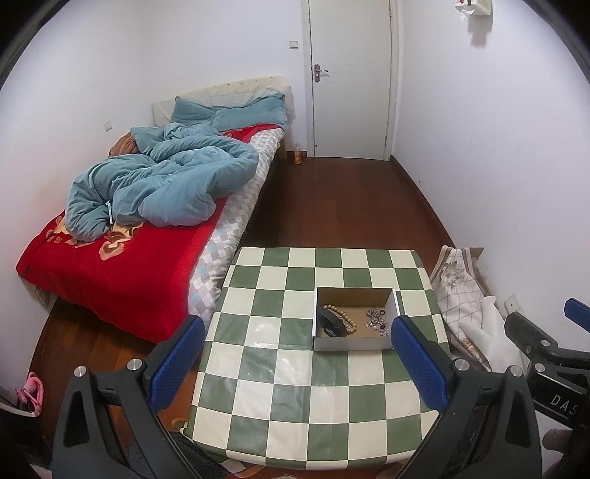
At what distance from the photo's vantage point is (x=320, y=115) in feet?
6.728

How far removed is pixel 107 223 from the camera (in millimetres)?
789

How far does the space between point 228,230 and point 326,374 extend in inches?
22.39

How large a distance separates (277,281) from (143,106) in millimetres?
2798

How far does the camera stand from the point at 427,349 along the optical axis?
78 mm

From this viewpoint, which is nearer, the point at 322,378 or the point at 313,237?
the point at 322,378

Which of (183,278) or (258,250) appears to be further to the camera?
(258,250)

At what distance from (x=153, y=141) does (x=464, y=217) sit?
201.7 centimetres

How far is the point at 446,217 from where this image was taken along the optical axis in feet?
4.245

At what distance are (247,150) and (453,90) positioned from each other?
1.345m

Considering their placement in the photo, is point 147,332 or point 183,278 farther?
point 147,332

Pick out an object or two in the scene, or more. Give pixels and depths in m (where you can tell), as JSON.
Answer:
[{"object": "bed", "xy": [110, 265], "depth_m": 0.583}, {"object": "wooden bead bracelet", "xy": [342, 314]}, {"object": "green-and-white checkered table", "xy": [280, 375], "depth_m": 0.419}, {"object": "shallow cardboard box", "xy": [351, 344], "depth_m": 0.425}, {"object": "closed white door", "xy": [350, 74], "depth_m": 1.692}]

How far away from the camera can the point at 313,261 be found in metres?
0.652

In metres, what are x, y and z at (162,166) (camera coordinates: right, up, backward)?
(-0.630, 0.393, -0.869)

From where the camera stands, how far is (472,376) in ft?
0.181

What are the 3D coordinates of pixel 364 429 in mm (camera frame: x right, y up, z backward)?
(130, -347, -321)

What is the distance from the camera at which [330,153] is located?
7.787 ft

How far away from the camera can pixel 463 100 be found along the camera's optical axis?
839 millimetres
